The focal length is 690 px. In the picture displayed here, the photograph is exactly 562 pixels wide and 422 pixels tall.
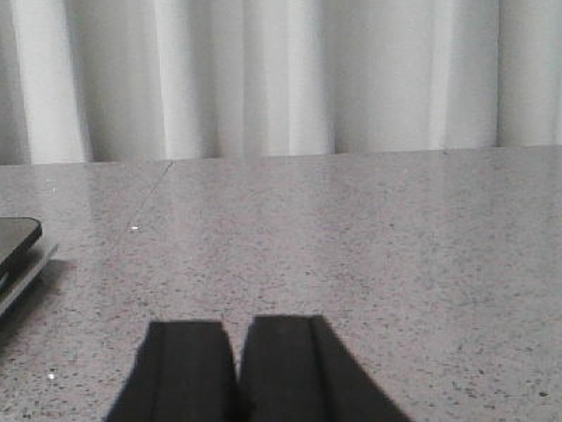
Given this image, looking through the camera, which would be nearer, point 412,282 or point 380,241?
point 412,282

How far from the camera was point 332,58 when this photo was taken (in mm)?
696

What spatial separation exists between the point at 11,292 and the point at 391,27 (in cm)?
46.6

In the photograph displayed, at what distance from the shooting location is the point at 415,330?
36.9cm

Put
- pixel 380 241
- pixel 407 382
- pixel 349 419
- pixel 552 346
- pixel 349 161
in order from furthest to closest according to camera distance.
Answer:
pixel 349 161 > pixel 380 241 > pixel 552 346 > pixel 407 382 > pixel 349 419

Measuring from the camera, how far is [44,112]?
2.341ft

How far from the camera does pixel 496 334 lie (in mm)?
363

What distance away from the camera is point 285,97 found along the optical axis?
70.9 cm

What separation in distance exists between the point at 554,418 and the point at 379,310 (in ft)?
0.37

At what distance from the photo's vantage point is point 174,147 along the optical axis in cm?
72.1

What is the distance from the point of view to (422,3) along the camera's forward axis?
680 millimetres

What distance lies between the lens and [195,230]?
52.0 cm

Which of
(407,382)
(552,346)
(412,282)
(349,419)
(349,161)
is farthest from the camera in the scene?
(349,161)

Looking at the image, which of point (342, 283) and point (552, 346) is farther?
point (342, 283)

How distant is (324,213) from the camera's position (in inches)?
21.36

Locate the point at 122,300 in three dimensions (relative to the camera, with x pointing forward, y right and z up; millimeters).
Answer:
(411, -95, -54)

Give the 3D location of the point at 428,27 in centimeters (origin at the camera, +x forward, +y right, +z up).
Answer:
(68.8, 14.4, 18.1)

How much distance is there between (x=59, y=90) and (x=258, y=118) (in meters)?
0.21

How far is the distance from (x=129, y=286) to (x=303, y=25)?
1.171ft

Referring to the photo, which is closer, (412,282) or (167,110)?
(412,282)

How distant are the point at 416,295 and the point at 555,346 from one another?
8.0cm

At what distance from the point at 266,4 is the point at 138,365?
62.8 cm

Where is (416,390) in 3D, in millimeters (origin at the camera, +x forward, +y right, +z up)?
(319, 60, -80)
